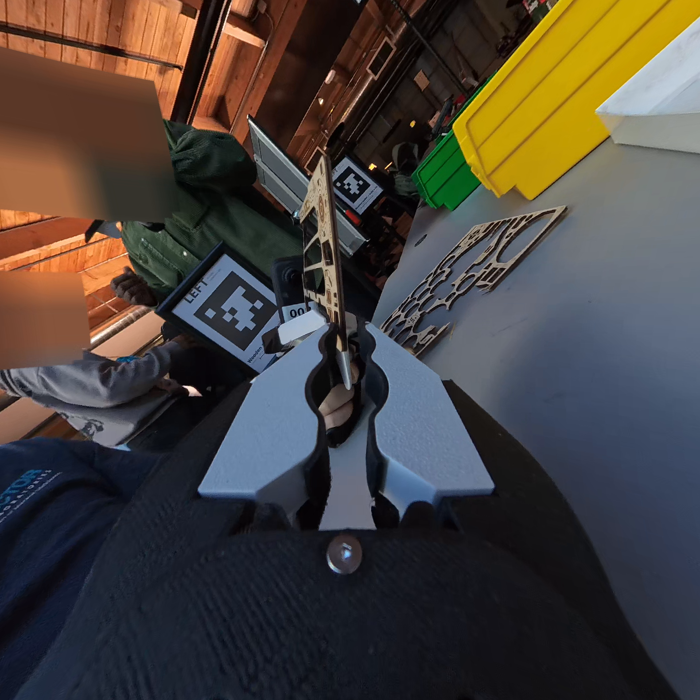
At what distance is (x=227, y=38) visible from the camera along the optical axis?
3.627 meters

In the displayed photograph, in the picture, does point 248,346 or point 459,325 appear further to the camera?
point 248,346

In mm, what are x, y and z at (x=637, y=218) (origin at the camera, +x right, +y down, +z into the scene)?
(166, -76, 170)

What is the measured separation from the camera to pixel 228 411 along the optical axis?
84 mm

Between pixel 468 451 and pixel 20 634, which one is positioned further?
pixel 20 634

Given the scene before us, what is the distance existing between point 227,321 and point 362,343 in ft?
2.364

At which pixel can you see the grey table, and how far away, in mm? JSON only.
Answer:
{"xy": [568, 378], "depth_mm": 138}

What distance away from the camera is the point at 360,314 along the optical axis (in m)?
0.730

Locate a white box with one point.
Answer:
[662, 106]

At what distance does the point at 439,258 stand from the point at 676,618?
41.3cm

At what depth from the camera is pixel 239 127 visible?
4570 mm

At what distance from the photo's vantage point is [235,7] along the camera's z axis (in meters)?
3.417

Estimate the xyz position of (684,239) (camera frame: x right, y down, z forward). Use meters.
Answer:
(0.156, -0.052, 0.137)

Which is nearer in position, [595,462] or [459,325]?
[595,462]

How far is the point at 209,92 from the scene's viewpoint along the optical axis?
4013 mm

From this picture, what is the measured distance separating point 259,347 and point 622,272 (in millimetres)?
744

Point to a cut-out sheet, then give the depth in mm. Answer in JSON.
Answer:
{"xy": [473, 272], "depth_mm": 287}

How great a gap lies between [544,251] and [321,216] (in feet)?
0.574

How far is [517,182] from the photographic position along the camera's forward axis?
287mm

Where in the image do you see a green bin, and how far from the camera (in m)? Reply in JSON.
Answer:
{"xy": [443, 174], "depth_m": 0.550}

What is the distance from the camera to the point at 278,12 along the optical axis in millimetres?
3700
